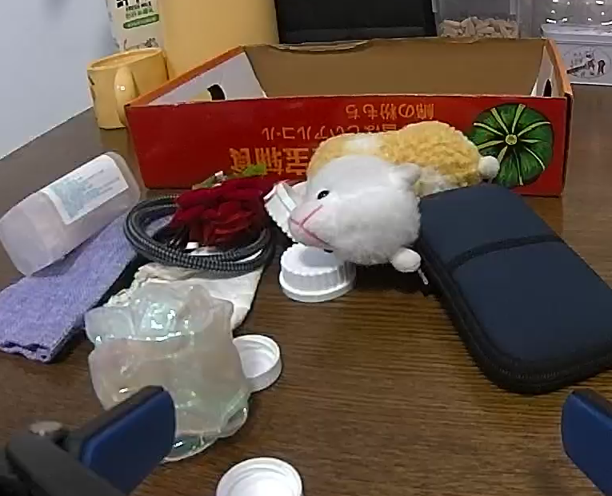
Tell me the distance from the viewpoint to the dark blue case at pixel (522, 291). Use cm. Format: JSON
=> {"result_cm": 23.9}
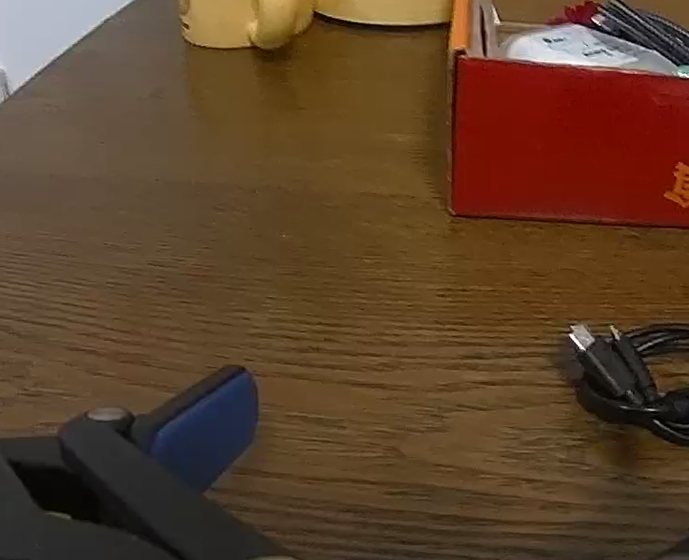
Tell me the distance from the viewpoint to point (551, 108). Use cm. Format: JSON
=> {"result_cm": 23.6}
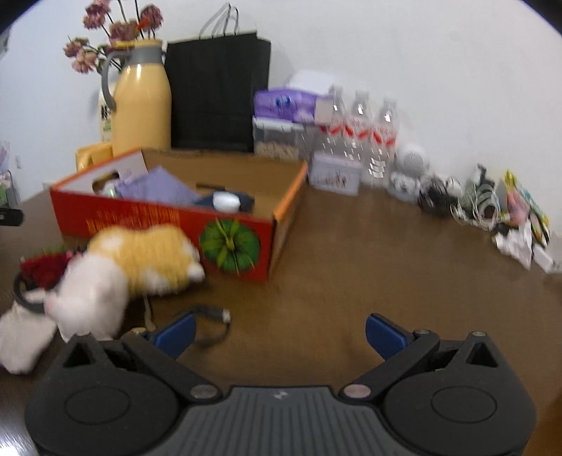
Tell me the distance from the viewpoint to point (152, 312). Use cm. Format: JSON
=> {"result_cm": 19.9}
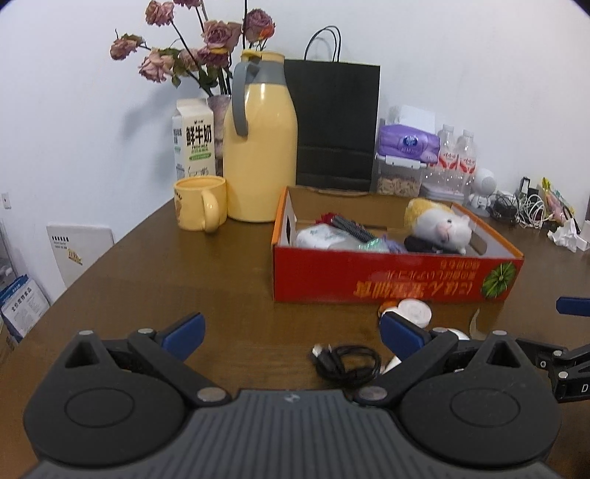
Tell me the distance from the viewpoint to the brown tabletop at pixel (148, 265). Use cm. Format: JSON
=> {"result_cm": 34.9}
